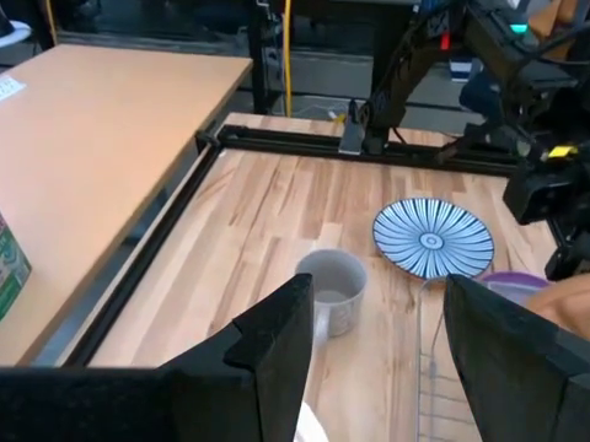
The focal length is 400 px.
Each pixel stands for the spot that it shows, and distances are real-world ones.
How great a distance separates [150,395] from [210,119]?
3.866ft

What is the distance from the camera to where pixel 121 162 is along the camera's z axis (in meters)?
0.96

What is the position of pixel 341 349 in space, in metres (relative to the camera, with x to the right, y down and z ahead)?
(0.068, 0.188, 0.574)

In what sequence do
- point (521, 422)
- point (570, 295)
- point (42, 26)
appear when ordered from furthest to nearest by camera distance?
point (42, 26), point (570, 295), point (521, 422)

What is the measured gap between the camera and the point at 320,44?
352.2 cm

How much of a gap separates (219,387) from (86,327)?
638 millimetres

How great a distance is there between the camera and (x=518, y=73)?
425mm

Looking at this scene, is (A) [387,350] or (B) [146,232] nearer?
(A) [387,350]

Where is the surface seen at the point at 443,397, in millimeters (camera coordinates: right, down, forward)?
(198, 236, 511)

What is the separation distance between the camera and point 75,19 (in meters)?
3.60

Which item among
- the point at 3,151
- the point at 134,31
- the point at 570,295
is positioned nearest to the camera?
the point at 570,295

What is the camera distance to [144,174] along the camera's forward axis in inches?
36.44

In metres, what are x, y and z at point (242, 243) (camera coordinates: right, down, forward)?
(-0.094, 0.042, 0.746)

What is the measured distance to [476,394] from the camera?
0.08m

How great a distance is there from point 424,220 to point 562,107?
40.0 cm

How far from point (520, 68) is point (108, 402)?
511 millimetres

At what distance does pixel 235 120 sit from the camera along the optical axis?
1.11 meters

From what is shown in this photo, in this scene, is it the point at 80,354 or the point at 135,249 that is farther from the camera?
the point at 135,249

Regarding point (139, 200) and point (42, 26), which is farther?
point (42, 26)

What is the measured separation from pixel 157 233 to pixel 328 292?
34.2 cm

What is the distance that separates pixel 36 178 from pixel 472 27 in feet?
2.99

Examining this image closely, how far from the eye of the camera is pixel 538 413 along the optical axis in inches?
2.27

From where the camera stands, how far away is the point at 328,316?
1.730 feet
